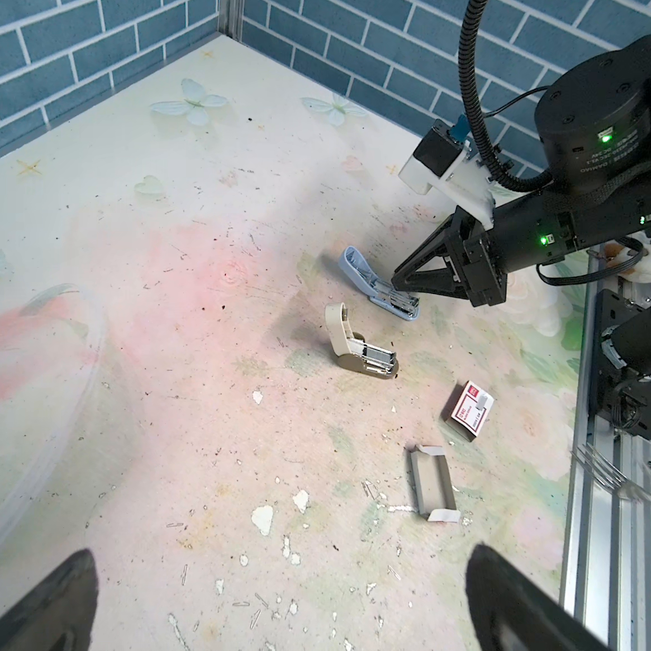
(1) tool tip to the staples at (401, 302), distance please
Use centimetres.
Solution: Close to 36.5cm.
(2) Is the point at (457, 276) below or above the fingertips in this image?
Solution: In the image, the point at (457, 276) is above the fingertips.
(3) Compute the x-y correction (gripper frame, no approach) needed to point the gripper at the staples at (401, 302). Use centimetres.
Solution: It's 14.1cm right and 6.0cm down in the gripper's frame.
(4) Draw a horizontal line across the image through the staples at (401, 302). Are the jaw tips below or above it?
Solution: The jaw tips appear below the staples at (401, 302) in the image.
